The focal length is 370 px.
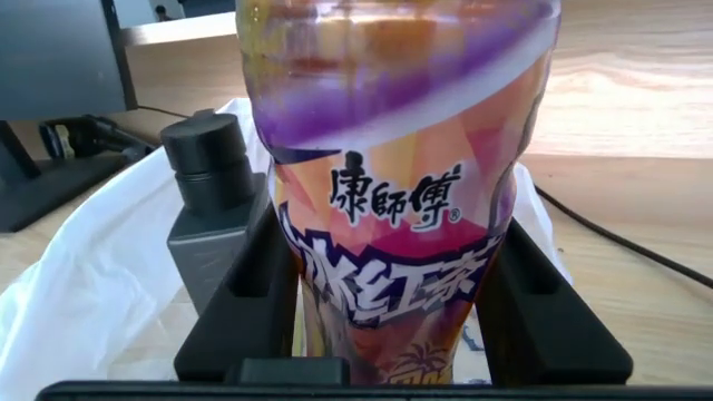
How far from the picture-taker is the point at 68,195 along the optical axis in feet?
1.53

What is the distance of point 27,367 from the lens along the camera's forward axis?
0.457 feet

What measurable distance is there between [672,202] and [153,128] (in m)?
0.62

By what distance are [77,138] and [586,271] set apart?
2.191ft

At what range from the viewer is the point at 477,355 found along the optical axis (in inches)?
7.54

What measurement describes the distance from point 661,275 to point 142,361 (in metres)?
0.34

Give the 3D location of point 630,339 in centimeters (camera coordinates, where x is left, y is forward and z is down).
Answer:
(-16.7, 22.0, 8.3)

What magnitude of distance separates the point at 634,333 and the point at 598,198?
0.525ft

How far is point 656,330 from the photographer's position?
22.4 cm

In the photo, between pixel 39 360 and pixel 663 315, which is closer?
pixel 39 360

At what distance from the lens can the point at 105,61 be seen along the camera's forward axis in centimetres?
36.9

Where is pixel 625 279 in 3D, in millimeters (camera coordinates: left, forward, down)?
(-195, 261, 56)

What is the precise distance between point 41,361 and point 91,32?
1.127ft

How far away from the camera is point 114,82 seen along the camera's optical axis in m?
0.38

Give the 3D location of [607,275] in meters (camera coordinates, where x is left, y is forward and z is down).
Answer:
(-0.185, 0.266, 0.054)

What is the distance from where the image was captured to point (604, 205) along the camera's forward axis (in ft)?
1.11

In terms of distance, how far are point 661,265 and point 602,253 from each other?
0.04 meters

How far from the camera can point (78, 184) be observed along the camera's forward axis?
0.48 metres

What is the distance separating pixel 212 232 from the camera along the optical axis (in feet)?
0.49
